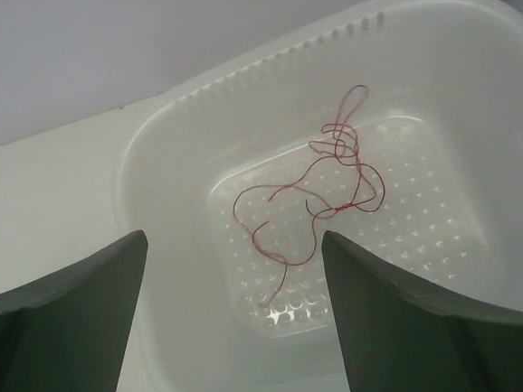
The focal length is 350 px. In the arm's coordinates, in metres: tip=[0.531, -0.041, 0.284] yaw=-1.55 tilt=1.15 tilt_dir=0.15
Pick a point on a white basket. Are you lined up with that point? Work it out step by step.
White basket: at (437, 52)
Spot straight below the gripper: (301, 268)
Error right in the image ≈ 0.149 m
Error up in the image ≈ 0.203 m
Image right, in the arm's axes = (cos(yaw), sin(yaw)) = (cos(-1.55), sin(-1.55)) = (0.021, -1.000)
Image up, in the arm's axes = (-sin(yaw), cos(yaw)) = (1.000, 0.021)
Move = error right * image right + error up * image up = 0.149 * (0.021, -1.000) + 0.203 * (1.000, 0.021) = (0.206, -0.145) m
New position = tip + move = (0.531, -0.041) + (0.206, -0.145) = (0.737, -0.186) m
Length of the move = sqrt(0.206^2 + (-0.145)^2) = 0.252 m
Lined up (within 0.02 m)? 0.252 >= 0.02, so no
